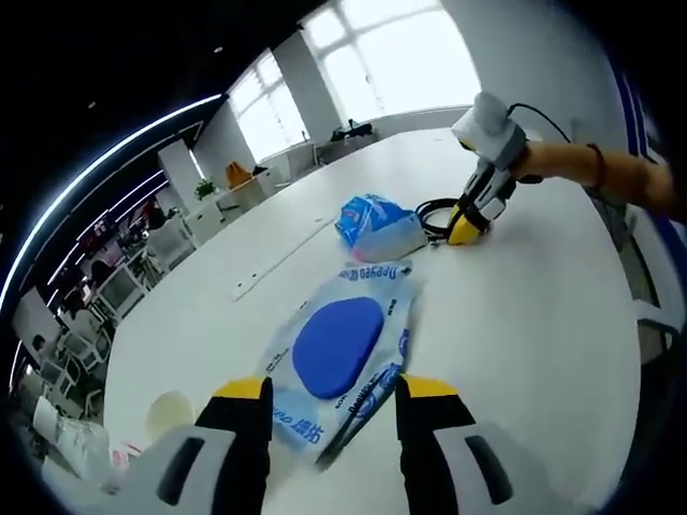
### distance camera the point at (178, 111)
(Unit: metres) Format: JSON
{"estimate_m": 2.752}

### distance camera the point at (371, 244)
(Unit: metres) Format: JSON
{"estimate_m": 0.284}

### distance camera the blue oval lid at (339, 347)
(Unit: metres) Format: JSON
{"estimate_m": 0.200}

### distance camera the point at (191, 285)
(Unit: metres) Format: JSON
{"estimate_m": 0.515}

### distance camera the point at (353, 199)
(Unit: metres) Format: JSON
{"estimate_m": 0.356}

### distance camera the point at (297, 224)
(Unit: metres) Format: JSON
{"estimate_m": 0.548}

